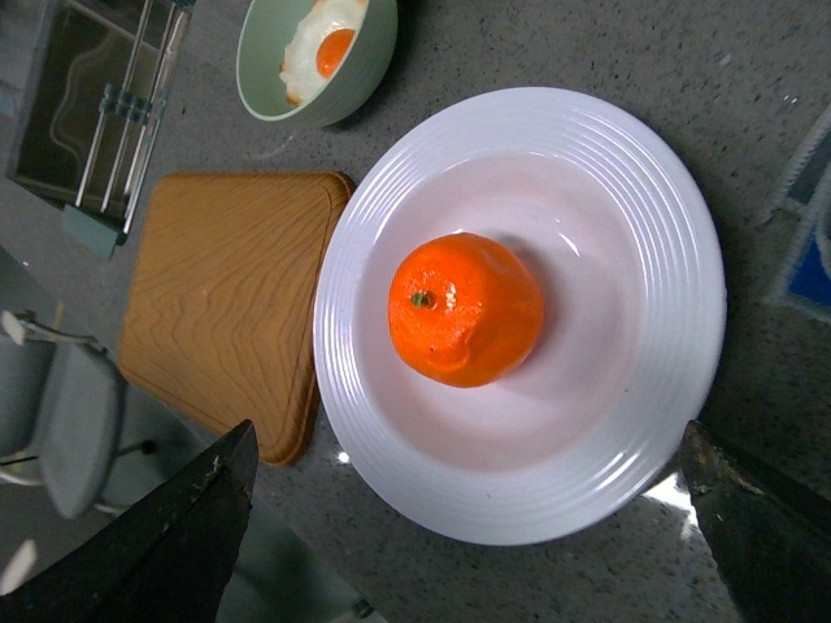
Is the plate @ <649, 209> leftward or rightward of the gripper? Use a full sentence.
Relative to the gripper, the plate @ <649, 209> is on the right.
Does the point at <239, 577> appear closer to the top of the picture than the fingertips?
No.
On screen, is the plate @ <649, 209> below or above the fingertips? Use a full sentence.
The plate @ <649, 209> appears above the fingertips in the picture.
